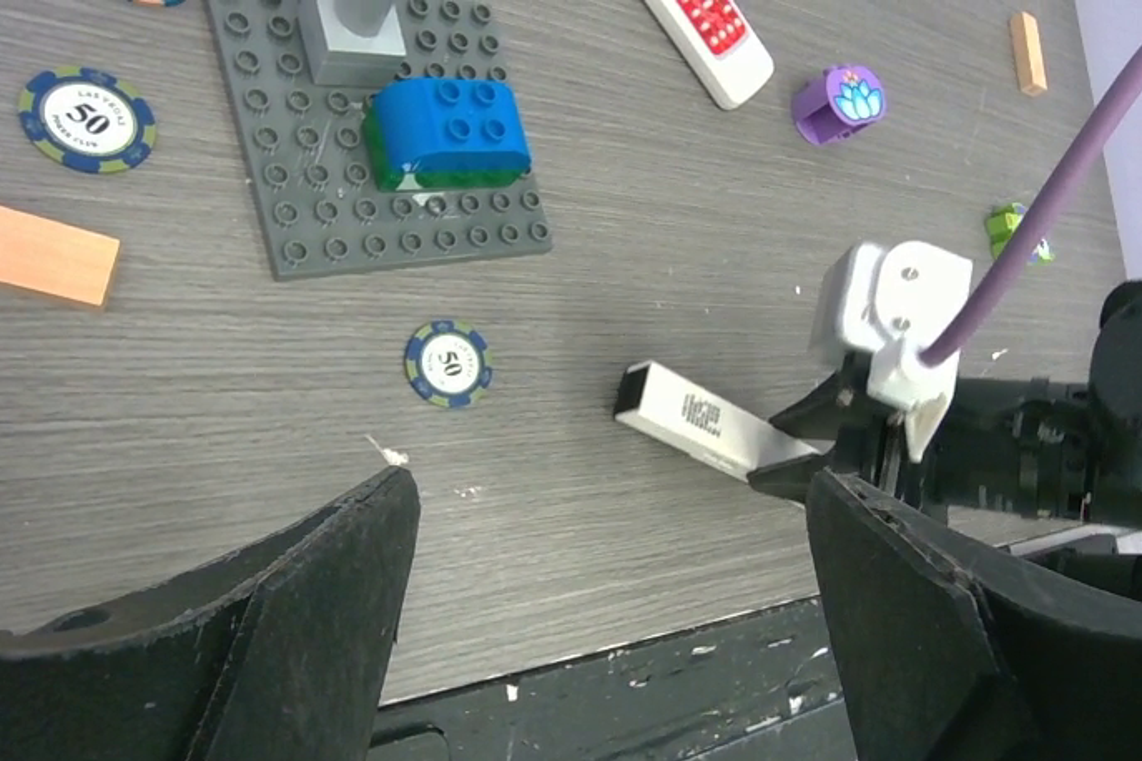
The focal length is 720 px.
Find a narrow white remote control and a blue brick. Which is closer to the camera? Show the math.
Narrow white remote control: at (723, 50), depth ≈ 43.8 cm
Blue brick: at (449, 117), depth ≈ 29.4 cm
Compare the depths: 29.4 < 43.8
Closer to the camera: blue brick
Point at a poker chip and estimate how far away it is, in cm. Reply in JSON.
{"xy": [82, 112], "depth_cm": 26.1}
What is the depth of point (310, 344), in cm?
29.5
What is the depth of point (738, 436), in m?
0.381
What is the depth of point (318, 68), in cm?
29.4
